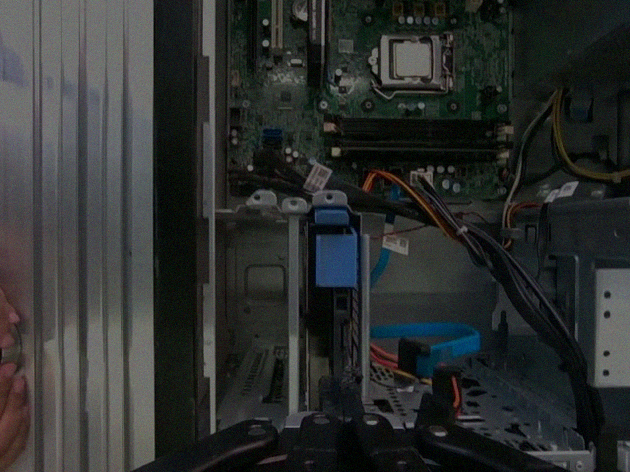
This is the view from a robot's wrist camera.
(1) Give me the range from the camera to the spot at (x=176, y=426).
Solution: 179 millimetres
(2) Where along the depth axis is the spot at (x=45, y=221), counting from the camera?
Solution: 347 millimetres
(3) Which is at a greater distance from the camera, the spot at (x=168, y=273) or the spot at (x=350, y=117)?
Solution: the spot at (x=350, y=117)
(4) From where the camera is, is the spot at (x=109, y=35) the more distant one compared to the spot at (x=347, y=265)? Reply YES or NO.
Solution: YES
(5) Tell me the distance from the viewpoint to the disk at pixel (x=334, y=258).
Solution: 197 millimetres
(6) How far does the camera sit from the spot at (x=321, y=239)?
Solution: 197 millimetres
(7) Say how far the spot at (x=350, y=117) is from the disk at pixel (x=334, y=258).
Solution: 174 millimetres
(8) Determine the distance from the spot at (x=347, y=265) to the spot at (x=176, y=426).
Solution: 111 millimetres
